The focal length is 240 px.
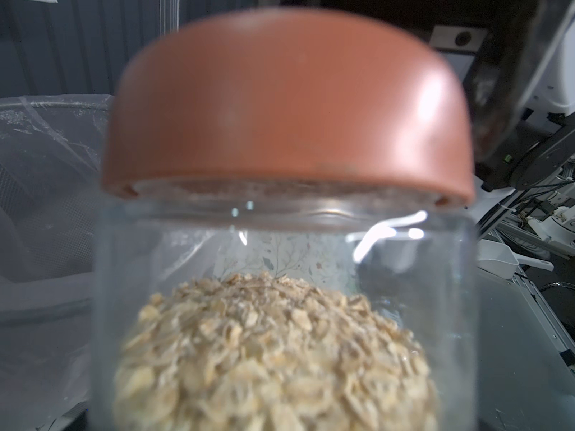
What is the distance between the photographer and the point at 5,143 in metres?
0.225

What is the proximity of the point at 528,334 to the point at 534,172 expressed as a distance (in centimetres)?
60.7

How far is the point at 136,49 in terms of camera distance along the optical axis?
575 mm

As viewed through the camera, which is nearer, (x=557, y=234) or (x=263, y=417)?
(x=263, y=417)

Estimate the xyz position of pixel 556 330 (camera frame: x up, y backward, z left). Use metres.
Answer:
(-0.295, -0.702, -0.731)

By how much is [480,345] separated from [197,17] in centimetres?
102.8

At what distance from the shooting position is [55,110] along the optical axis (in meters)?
0.246

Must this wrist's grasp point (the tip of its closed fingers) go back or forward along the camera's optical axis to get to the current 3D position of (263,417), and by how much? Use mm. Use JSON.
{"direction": "back", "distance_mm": 46}

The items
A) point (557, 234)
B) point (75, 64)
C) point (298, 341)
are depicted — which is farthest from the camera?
point (557, 234)

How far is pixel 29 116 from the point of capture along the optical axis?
0.233m

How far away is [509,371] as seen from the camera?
0.552 metres

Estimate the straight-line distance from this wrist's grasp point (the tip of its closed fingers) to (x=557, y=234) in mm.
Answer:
1461

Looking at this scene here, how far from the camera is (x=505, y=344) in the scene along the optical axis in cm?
60.7

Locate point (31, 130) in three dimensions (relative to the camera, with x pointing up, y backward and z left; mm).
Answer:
(83, -236, 267)

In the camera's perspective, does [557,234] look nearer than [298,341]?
No

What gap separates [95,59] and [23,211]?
1.287ft

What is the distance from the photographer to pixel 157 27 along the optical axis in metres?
0.611

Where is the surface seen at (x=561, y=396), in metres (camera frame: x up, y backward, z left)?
(-0.363, -0.551, -0.584)

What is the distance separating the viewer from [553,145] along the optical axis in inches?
10.38

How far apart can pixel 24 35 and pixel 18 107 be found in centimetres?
27.6

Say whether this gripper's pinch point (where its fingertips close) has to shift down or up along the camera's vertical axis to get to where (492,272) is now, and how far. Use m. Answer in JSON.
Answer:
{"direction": "down", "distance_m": 0.119}

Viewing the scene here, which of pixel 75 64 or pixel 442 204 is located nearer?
pixel 442 204

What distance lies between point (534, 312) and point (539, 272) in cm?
31.1

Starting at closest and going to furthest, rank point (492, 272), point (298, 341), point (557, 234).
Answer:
1. point (298, 341)
2. point (492, 272)
3. point (557, 234)

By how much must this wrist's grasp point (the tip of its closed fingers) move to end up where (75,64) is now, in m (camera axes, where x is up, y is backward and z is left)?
(0.332, -0.362, 0.418)

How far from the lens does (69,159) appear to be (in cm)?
27.1

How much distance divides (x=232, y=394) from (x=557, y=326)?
1.053 metres
